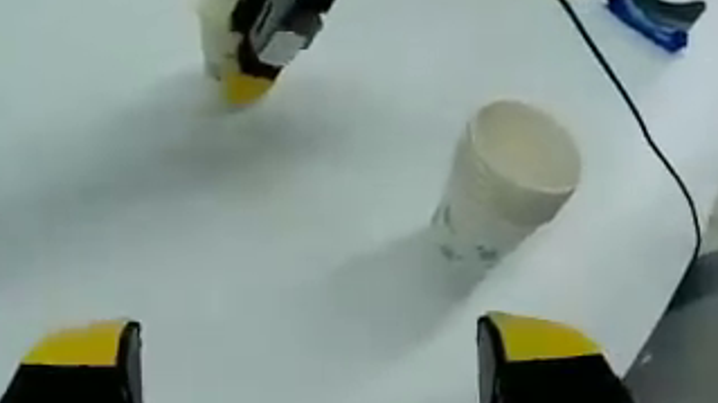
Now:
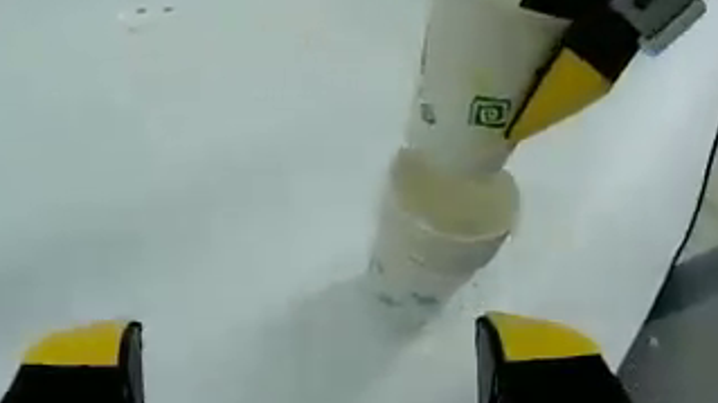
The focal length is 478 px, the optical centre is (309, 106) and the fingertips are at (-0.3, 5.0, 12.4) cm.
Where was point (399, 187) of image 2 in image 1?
[476, 131]
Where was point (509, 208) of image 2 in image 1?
[575, 167]
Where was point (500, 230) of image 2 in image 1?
[567, 187]
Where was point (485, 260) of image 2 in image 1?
[550, 215]
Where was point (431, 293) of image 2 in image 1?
[494, 247]
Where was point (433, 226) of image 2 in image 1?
[507, 171]
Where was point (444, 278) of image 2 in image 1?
[513, 227]
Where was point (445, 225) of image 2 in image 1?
[517, 173]
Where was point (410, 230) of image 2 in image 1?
[484, 175]
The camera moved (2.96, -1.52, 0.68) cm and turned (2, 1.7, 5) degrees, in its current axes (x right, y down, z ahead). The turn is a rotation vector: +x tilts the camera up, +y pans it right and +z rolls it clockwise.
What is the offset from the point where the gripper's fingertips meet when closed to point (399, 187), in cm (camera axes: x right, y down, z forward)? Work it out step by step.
Match in image 1: (476, 131)
Lens distortion: too large to triangulate
Depth ≈ 24.6 cm
Right of the camera ≈ 4.8 cm
Down from the camera ≈ 4.3 cm
Offset = (right, down, depth) - fingertips = (4.8, 4.3, 24.6) - (-0.3, 5.0, 12.4) = (5.1, -0.7, 12.2) cm
Between the fingers? no
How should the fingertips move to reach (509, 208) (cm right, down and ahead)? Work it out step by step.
Match in image 1: (575, 167)
Lens distortion: too large to triangulate
Depth ≈ 23.6 cm
Right of the camera ≈ 10.8 cm
Down from the camera ≈ 5.5 cm
Offset = (right, down, depth) - fingertips = (10.8, 5.5, 23.6) - (-0.3, 5.0, 12.4) = (11.1, 0.5, 11.2) cm
Between the fingers? no
